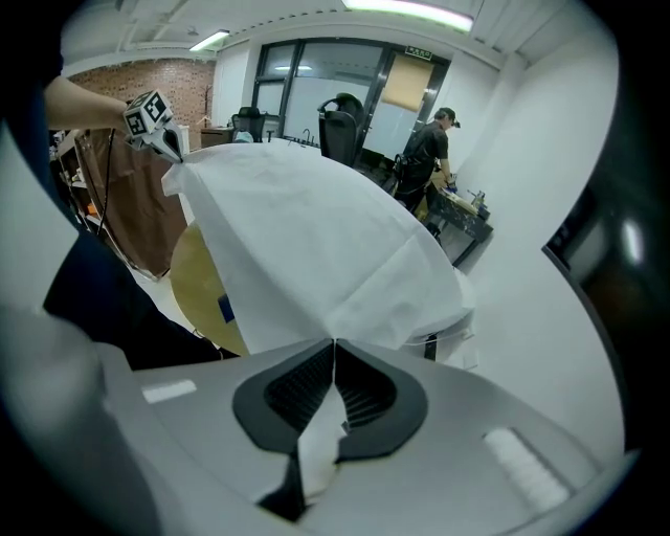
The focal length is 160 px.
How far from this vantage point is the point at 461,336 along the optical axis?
76.1 cm

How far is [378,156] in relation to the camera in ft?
7.635

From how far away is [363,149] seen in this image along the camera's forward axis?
234.0cm

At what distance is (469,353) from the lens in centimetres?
63.6

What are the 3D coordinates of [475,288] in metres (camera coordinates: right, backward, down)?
(0.930, -0.841, 0.174)

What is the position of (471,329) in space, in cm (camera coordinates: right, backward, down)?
(79.3, -71.4, 39.2)

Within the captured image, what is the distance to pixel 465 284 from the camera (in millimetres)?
836

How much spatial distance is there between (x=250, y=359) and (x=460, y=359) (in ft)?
3.543

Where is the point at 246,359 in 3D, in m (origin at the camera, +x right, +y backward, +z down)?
(-0.046, -0.068, 0.050)

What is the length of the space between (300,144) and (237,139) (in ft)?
4.119

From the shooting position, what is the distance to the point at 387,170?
2.442 meters

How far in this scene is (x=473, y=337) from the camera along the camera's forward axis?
2.190 ft

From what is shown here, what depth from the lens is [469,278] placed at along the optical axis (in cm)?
94.6

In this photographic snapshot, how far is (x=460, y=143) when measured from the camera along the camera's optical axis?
51.79 inches
